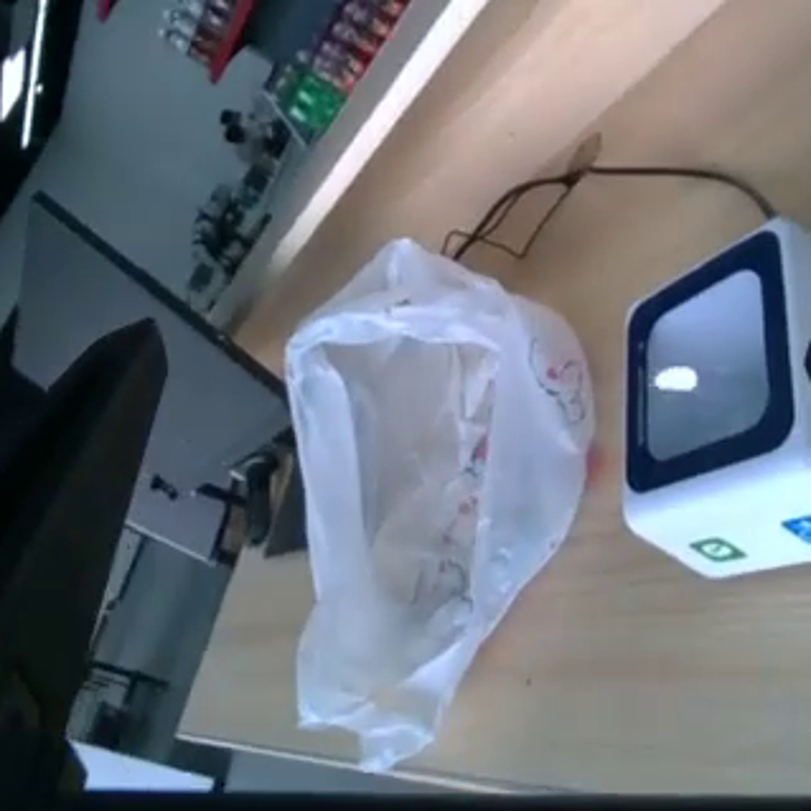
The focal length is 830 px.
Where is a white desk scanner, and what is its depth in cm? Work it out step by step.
Pixel: (736, 494)
Endpoints: (758, 569), (768, 224)
Span in the image = √((768 - 758)² + (569 - 224)²) = 345 px
True span ≈ 13.3 cm
Depth = focal length · true span / span in the image = 830 · 13.3 / 345 = 32.0 cm
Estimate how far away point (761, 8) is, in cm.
52.2
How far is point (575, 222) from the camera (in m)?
0.642
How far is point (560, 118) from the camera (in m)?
0.696
